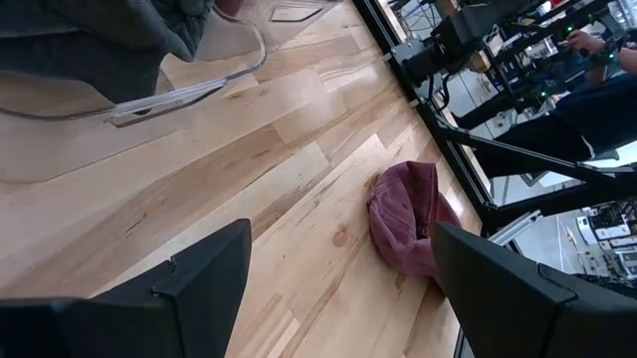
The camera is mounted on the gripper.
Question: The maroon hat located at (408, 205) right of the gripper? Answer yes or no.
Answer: Yes.

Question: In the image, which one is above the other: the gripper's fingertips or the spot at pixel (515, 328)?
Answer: The gripper's fingertips.

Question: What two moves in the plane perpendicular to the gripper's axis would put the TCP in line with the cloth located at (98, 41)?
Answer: Left by 121 mm / up by 67 mm.

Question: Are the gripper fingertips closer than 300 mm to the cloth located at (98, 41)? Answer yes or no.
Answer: Yes.

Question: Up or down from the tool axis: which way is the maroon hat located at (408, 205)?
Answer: Down.

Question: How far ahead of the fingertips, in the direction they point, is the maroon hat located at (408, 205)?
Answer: 336 mm.

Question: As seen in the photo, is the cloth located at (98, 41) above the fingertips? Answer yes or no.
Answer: Yes.

